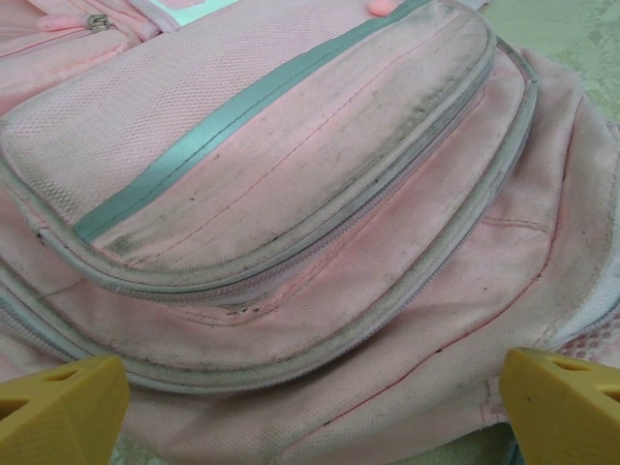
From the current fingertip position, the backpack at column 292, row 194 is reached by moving 0.8 cm to the left, 2.8 cm up and 4.9 cm forward.
